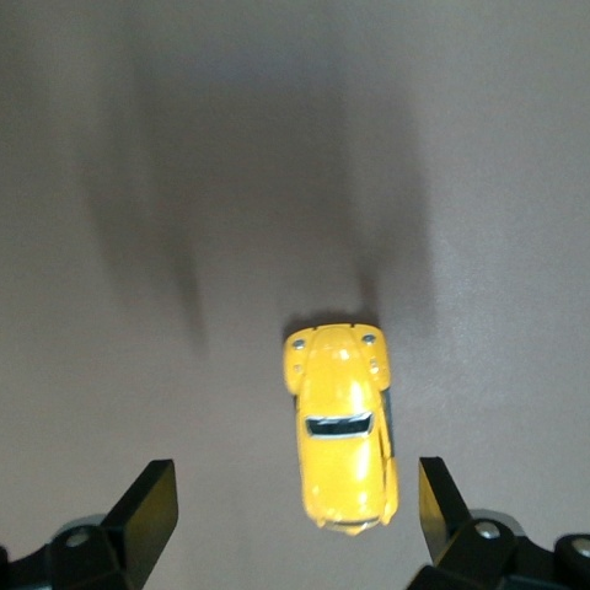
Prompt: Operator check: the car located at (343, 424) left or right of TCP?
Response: From what I can see, right.

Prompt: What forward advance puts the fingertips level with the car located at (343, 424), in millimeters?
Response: The car located at (343, 424): 21 millimeters.

